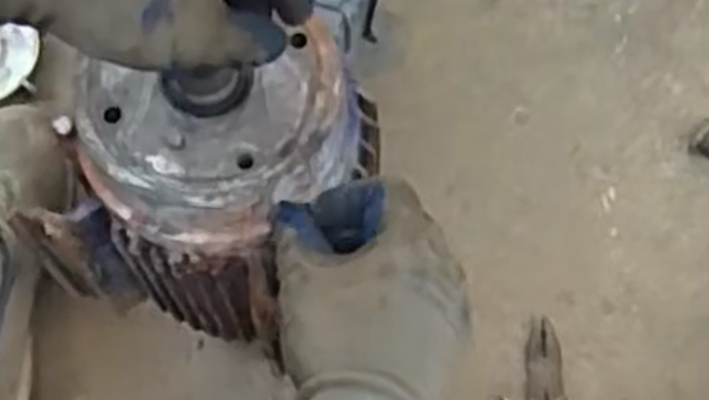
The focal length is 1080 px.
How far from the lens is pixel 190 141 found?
571mm

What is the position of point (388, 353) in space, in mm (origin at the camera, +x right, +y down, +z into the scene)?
(16, 71, 497)

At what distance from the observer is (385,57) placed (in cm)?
103.7

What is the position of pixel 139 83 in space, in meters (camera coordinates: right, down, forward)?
(-0.116, -0.063, 0.588)

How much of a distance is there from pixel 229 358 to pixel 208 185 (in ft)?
1.185

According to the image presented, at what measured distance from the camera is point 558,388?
86.7 cm

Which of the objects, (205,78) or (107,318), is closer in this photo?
(205,78)

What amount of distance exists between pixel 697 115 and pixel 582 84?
108 millimetres

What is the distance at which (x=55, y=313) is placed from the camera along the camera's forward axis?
2.981 ft

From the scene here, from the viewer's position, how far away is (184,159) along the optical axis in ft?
1.860

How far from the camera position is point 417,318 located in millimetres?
506

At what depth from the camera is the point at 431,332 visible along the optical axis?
0.507 meters

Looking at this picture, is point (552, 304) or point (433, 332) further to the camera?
point (552, 304)

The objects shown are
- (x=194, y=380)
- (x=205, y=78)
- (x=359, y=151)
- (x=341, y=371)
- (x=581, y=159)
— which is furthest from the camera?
(x=581, y=159)

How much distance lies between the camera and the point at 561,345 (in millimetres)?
901

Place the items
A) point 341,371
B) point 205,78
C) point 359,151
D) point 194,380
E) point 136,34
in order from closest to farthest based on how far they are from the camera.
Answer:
point 136,34 → point 341,371 → point 205,78 → point 359,151 → point 194,380

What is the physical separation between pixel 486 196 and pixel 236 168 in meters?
0.435

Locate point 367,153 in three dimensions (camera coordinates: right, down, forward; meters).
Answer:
(0.008, -0.028, 0.650)

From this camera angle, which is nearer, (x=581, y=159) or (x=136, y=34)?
(x=136, y=34)

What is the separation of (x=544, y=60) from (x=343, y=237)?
495 mm

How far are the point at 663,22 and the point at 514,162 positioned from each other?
8.26 inches

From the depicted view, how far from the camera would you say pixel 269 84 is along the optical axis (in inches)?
22.86

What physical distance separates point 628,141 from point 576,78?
3.06 inches
